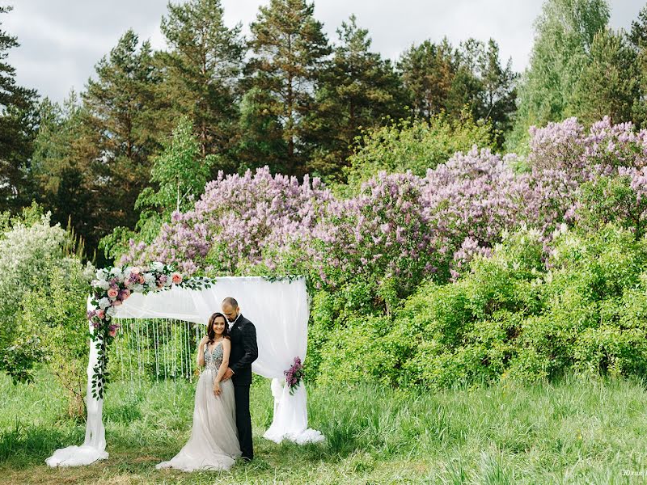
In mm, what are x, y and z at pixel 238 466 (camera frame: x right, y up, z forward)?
(-760, -2018, 6367)

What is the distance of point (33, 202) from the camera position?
1900 centimetres

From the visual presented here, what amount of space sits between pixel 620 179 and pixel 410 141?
22.8 feet

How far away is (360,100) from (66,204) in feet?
34.8

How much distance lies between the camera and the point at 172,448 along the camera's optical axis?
7.30 metres

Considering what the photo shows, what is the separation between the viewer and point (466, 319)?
938 cm

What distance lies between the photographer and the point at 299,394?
7.51m

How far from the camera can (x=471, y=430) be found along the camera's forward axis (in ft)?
21.0

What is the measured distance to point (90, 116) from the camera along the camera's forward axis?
86.0 ft

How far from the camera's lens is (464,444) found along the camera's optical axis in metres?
6.21

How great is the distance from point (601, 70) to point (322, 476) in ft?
60.3

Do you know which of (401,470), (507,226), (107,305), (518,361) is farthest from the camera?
(507,226)

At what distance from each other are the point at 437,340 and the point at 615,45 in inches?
631

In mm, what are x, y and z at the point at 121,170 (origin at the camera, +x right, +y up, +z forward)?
(-6973, 2474, 24469)

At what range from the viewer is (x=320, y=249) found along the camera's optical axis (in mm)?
10211

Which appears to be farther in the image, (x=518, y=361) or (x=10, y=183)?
(x=10, y=183)

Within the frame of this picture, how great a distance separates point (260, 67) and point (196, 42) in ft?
7.49

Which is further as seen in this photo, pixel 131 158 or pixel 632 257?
pixel 131 158

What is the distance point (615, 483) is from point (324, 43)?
2172 cm

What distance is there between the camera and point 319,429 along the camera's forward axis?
738 cm

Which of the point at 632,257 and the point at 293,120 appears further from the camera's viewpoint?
the point at 293,120

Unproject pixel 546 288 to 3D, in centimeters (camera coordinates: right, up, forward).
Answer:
(284, -59, 902)

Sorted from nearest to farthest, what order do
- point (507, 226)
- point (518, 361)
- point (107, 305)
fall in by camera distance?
point (107, 305) < point (518, 361) < point (507, 226)
